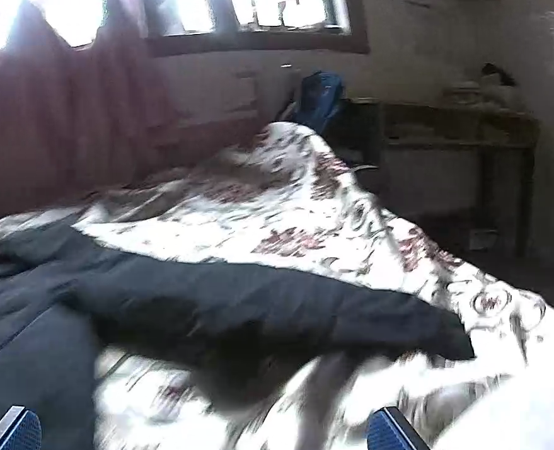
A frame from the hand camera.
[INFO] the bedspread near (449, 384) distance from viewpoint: 31 centimeters
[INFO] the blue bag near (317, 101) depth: 128 centimeters
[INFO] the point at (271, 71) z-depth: 140 centimeters
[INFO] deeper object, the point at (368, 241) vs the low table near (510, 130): the low table near (510, 130)
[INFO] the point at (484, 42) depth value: 186 centimeters
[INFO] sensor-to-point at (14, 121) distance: 103 centimeters
